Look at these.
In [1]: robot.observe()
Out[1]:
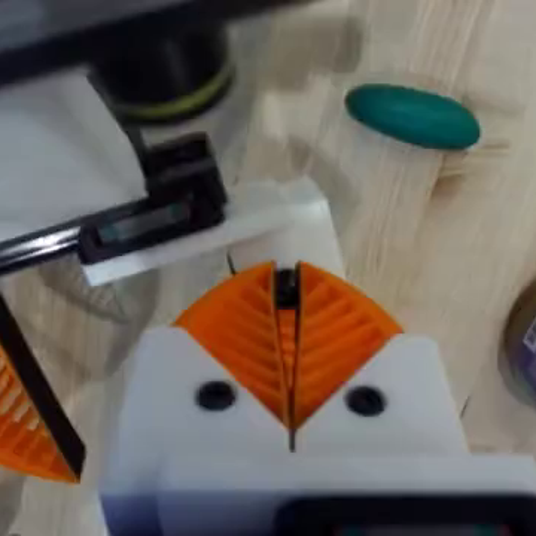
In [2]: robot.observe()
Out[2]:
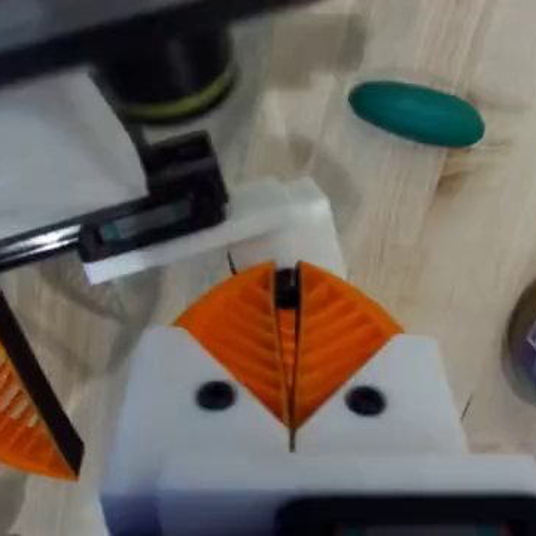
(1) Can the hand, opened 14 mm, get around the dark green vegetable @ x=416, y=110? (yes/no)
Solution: no
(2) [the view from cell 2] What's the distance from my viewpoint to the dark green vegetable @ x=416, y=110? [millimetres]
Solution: Depth: 334 mm.
